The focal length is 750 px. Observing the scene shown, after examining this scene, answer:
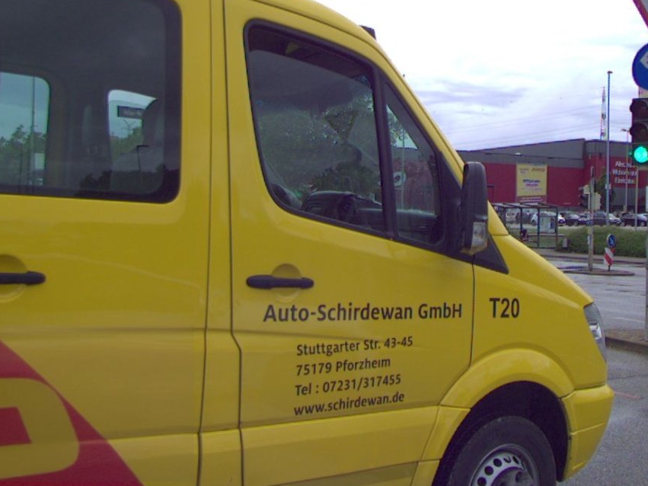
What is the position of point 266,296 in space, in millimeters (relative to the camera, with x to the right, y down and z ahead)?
(-192, 172, 2506)

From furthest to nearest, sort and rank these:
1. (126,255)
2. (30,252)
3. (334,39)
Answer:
(334,39) > (126,255) > (30,252)

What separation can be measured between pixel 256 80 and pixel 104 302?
876 millimetres

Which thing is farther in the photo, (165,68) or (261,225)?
(261,225)

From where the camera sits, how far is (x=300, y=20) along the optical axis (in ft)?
8.76

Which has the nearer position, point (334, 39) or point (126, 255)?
point (126, 255)

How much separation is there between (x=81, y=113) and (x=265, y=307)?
2.71 feet

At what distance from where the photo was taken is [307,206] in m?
2.53

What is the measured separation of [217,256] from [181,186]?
0.24 meters

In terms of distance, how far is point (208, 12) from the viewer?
2.45 metres

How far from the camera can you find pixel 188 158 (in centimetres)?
238

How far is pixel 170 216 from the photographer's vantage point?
2.36 metres

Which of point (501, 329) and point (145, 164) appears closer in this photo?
point (145, 164)

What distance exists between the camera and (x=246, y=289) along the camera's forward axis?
8.15ft

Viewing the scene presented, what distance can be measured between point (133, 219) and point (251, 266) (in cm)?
41

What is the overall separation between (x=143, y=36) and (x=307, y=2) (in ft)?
2.01

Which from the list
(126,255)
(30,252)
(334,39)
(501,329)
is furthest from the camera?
(501,329)

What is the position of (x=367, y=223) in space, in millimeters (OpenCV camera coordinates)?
(161, -70, 2775)

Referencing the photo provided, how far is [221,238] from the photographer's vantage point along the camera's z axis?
7.95 ft

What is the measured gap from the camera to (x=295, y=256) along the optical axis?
2566 mm

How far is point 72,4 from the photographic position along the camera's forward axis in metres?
2.26

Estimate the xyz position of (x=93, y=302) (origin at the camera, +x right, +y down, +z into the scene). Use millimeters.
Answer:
(-669, 164, 2215)

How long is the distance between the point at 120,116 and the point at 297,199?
643mm
